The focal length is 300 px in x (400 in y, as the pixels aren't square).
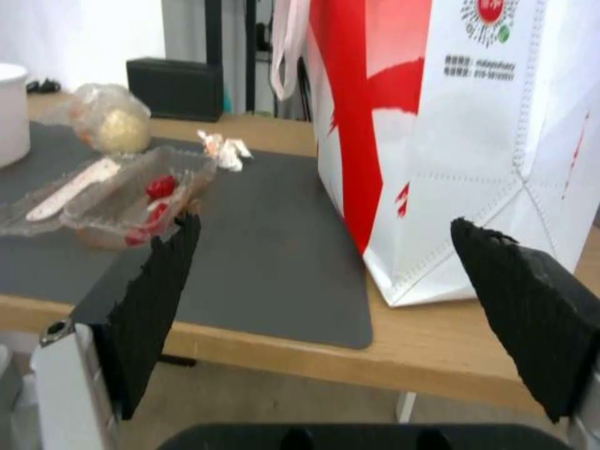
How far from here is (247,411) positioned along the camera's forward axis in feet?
3.460

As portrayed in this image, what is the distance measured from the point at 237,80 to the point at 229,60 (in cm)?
10.3

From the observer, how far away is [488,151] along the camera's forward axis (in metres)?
0.252

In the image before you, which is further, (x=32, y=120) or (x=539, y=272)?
(x=32, y=120)

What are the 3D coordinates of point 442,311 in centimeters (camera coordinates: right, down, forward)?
(13.8, 6.4, 29.3)

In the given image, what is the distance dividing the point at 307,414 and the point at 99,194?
0.923 m

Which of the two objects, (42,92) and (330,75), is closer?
(330,75)

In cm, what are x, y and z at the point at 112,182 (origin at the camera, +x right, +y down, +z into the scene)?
(-24.2, -3.9, 38.8)

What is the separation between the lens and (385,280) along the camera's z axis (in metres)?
0.288

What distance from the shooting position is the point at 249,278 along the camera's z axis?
0.309 m

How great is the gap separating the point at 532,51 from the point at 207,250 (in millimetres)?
325

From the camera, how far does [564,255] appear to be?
0.289 meters

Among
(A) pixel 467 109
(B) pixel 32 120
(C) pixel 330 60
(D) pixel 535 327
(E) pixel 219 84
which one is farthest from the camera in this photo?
(E) pixel 219 84

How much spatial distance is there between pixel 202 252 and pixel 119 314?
0.869 feet

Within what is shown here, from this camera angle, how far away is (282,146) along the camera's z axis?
24.81 inches

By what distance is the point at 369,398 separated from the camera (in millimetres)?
1131

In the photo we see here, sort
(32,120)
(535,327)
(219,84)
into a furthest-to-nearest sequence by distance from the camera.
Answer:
(219,84), (32,120), (535,327)

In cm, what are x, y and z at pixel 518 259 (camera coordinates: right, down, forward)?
(6.6, 0.8, 9.1)

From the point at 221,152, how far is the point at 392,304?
36.5 cm

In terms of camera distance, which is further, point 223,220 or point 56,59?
point 56,59

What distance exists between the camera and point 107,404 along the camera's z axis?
0.074 metres

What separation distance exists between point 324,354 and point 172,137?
1.734 ft

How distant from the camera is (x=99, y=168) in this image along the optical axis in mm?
422
